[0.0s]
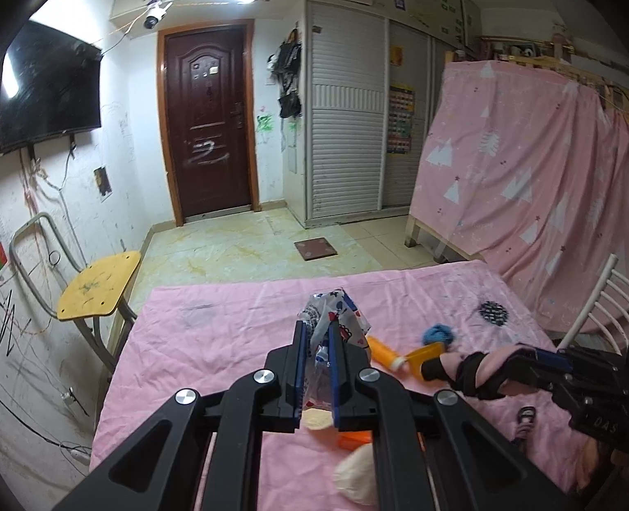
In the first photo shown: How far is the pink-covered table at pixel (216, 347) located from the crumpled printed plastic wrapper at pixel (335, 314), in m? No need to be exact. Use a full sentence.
The 3D distance between the pink-covered table at pixel (216, 347) and the crumpled printed plastic wrapper at pixel (335, 314) comes to 0.2 m.
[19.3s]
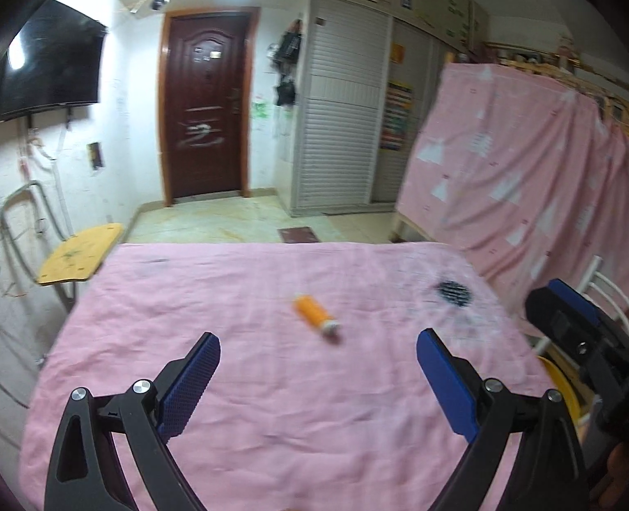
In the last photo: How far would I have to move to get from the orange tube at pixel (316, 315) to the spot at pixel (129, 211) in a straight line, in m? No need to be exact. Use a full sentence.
In the real scene, the orange tube at pixel (316, 315) and the spot at pixel (129, 211) are separated by 2.4 m, point to point.
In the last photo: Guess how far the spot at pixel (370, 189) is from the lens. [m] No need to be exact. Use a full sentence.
Seen from the camera, the spot at pixel (370, 189) lies at a depth of 2.3 m.
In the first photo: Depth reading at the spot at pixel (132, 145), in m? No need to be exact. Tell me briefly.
The depth of the spot at pixel (132, 145) is 1.7 m.
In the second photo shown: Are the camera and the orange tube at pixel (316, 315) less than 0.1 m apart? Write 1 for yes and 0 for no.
0
